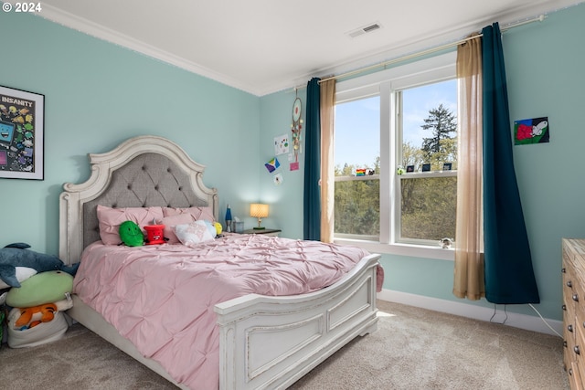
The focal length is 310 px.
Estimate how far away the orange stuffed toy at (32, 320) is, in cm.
224.4
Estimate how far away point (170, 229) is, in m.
2.94
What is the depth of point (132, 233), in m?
2.61
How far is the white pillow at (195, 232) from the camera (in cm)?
278.8
